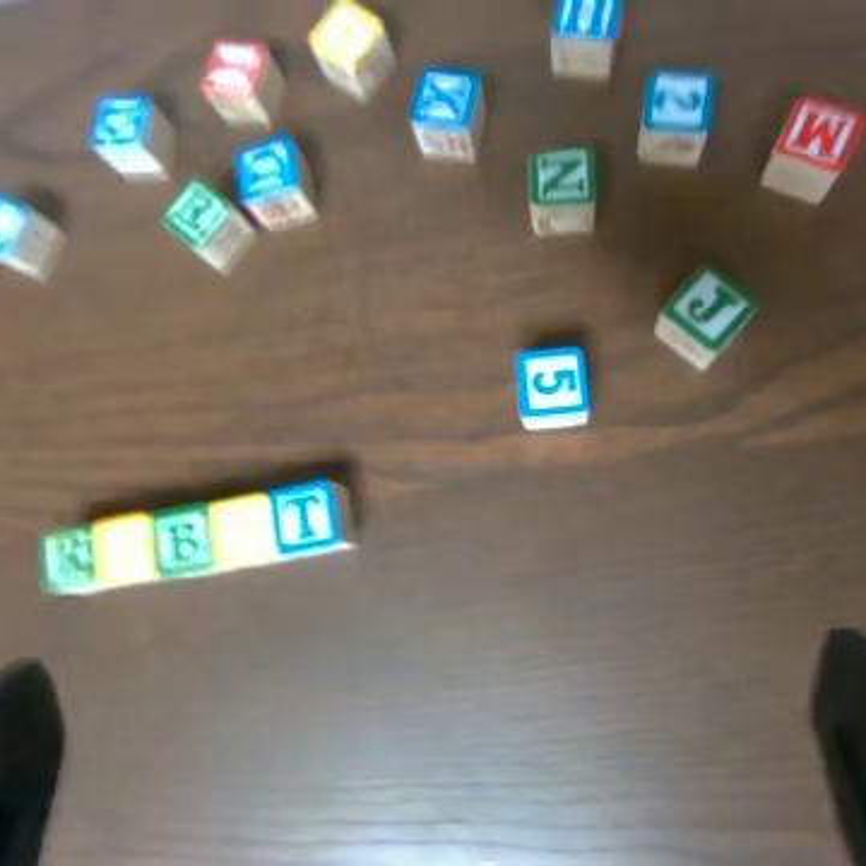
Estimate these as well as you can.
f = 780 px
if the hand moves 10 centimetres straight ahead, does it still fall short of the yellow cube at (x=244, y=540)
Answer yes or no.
Yes
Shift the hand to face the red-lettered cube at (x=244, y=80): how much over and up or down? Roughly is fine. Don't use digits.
Left: nine centimetres / up: seven centimetres
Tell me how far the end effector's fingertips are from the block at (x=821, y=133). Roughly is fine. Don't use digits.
Thirty-five centimetres
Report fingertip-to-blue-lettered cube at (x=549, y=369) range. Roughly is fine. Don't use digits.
Twenty-seven centimetres
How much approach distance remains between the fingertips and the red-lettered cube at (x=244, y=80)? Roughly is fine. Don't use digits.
Thirty-eight centimetres
